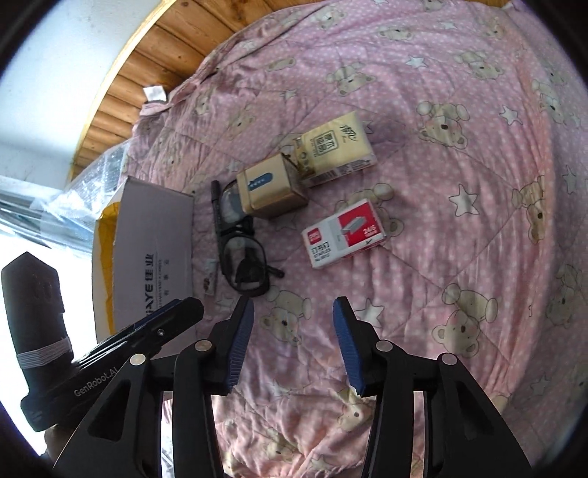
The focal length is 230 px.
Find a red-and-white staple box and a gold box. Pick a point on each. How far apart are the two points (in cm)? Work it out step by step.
Red-and-white staple box: at (344, 232), depth ~ 18.6 cm
Gold box: at (270, 193), depth ~ 19.7 cm
Difference in the image plane ~ 7.1 cm
Depth difference = 19.7 - 18.6 = 1.1 cm
Total distance = sqrt(difference in the image plane**2 + depth difference**2) = sqrt(7.1**2 + 1.1**2) = 7.2 cm
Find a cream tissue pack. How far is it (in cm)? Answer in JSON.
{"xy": [336, 149], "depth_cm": 19.1}
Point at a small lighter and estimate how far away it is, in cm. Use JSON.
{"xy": [210, 281], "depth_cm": 27.7}
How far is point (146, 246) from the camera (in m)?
0.249
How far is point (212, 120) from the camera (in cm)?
34.6
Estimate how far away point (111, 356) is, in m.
0.075
